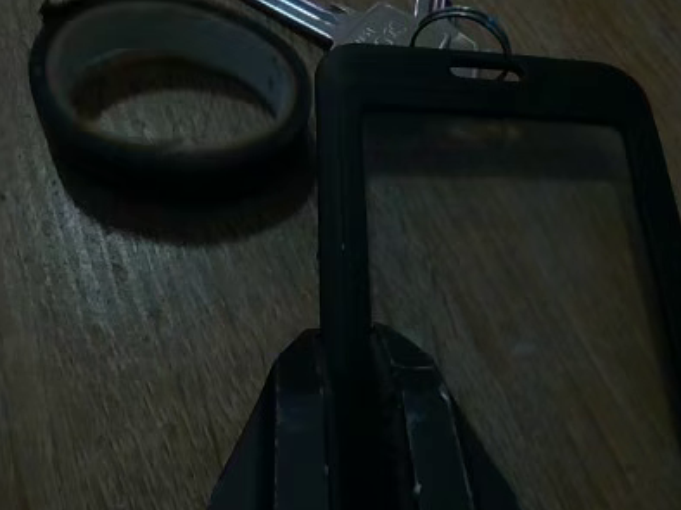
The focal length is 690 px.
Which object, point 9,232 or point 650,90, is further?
point 650,90

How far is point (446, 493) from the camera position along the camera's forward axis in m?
0.073

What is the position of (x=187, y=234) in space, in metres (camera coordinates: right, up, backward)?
(-0.026, 0.004, -0.118)

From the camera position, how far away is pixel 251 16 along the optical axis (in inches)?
5.67

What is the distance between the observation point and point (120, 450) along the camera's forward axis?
3.87 inches

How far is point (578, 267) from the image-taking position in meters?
0.126

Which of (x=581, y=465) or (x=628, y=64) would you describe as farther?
(x=628, y=64)

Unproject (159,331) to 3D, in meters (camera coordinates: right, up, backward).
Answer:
(-0.029, -0.012, -0.109)

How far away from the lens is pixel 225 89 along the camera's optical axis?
13.4cm

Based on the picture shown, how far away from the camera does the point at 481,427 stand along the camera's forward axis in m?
0.111

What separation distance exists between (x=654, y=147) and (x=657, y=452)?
5.7 centimetres

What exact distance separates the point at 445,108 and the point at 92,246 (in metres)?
0.067

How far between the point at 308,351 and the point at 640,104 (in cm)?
8.7

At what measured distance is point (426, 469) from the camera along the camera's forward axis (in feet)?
0.244

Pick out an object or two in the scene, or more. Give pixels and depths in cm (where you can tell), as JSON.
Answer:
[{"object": "dark rubber band", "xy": [171, 87]}, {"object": "small ring", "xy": [458, 25]}, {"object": "keys", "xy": [344, 18], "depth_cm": 14.3}]

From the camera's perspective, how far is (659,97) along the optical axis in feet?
0.524
